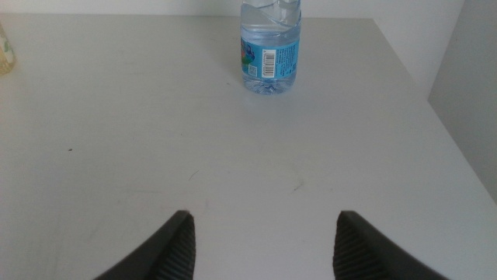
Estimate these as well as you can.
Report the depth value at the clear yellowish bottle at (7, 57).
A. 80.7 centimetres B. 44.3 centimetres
B
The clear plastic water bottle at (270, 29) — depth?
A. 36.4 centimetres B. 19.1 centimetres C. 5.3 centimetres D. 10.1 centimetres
A
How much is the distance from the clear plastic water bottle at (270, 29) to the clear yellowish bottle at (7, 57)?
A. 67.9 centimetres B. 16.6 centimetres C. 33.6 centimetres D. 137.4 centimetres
C
